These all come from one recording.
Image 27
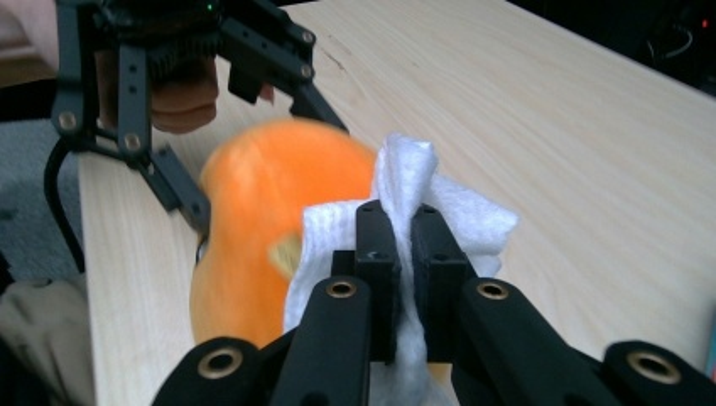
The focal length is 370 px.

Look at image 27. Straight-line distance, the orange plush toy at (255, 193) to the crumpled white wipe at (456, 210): six centimetres.
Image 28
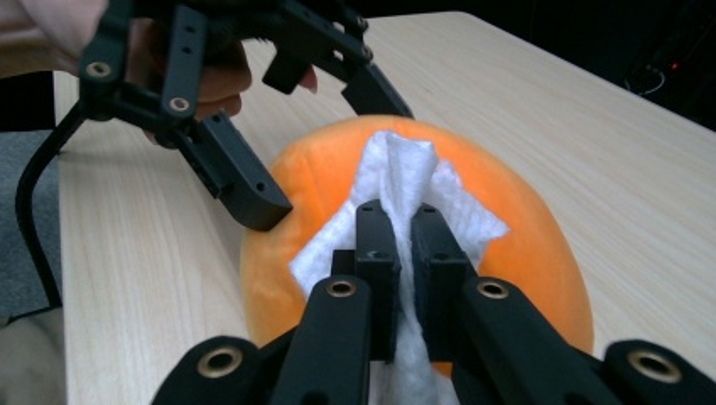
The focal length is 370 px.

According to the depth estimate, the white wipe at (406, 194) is ten centimetres from the camera.
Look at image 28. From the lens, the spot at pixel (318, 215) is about eleven centimetres away.
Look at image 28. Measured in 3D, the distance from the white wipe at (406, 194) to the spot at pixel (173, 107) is eight centimetres.
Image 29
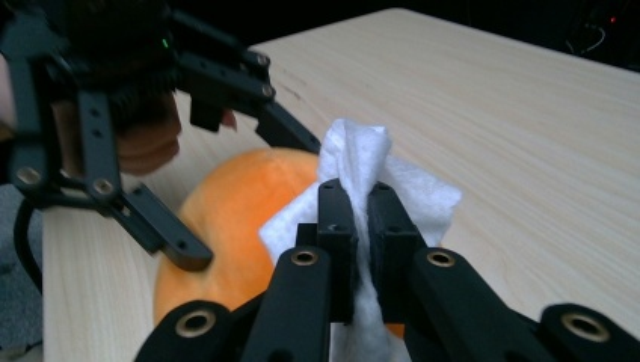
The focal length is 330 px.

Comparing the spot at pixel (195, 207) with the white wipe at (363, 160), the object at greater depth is the spot at pixel (195, 207).
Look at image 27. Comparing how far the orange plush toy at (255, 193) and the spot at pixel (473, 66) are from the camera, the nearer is the orange plush toy at (255, 193).
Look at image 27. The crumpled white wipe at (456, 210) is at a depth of eleven centimetres.
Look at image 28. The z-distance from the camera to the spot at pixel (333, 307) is six centimetres.
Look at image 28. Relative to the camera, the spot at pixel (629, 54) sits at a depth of one hundred thirty-five centimetres.
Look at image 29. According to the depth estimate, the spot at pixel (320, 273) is six centimetres from the camera.
